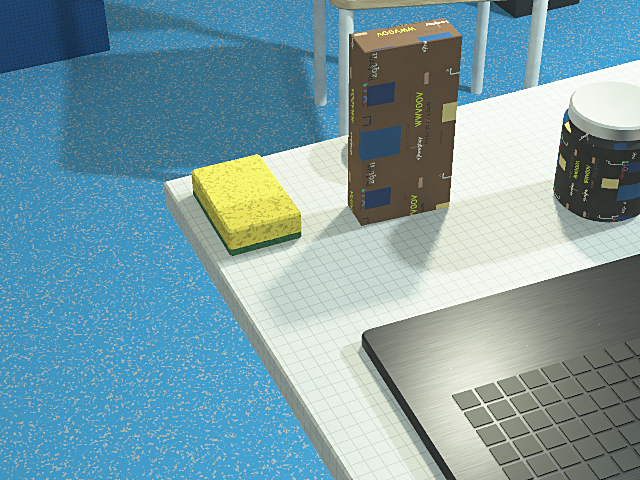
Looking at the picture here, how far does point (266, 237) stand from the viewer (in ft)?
3.282

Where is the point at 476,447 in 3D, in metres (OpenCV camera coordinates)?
(0.111, 0.147, 0.803)

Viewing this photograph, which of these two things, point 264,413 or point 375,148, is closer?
point 375,148

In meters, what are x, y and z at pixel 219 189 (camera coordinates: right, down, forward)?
(-0.092, -0.046, 1.030)

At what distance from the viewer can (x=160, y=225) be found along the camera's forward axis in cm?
231.2

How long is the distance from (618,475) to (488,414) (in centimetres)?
10.1

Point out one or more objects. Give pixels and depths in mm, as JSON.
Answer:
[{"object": "sponge", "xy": [246, 204], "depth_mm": 1011}, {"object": "box", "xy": [402, 119], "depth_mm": 976}]

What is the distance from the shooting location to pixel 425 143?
999 millimetres

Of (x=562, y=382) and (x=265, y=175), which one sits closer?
(x=562, y=382)

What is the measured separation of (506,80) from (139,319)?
1180mm

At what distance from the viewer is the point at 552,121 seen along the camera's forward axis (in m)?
1.173

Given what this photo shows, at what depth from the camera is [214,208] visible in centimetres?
100.9

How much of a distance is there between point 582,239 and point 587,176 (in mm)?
57

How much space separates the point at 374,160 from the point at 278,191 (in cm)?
9.6

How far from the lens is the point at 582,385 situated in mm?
849

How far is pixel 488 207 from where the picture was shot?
1.053 m

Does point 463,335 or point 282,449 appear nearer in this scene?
point 463,335

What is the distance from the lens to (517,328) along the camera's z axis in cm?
90.2
